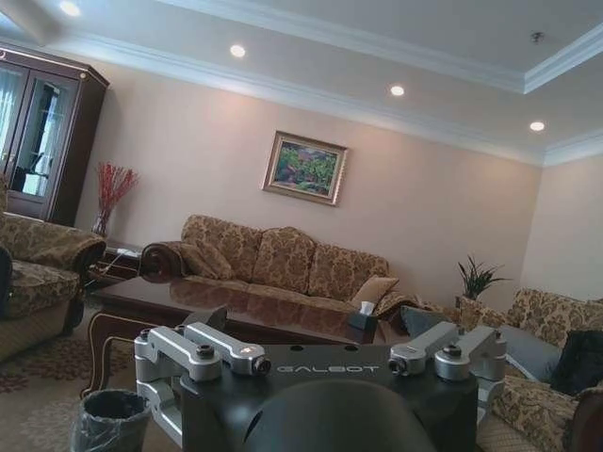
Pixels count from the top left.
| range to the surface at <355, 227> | 153.6 inches. |
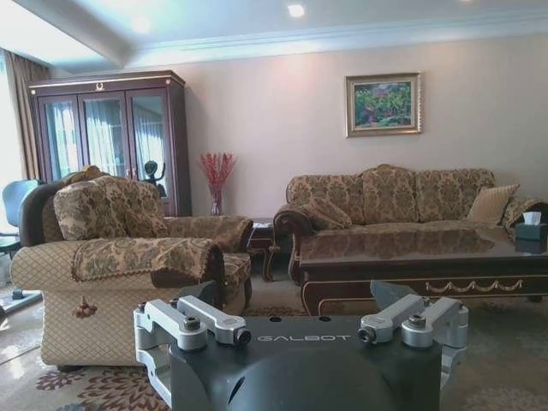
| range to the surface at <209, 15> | 126.1 inches. |
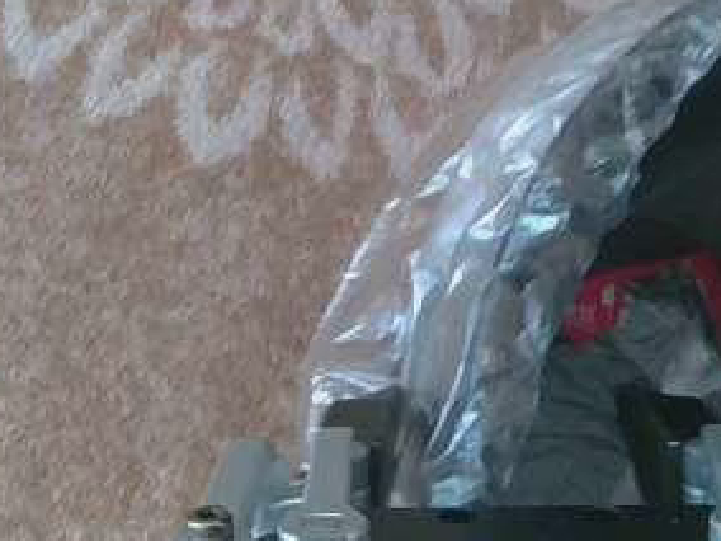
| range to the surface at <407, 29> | 17.8 inches. |
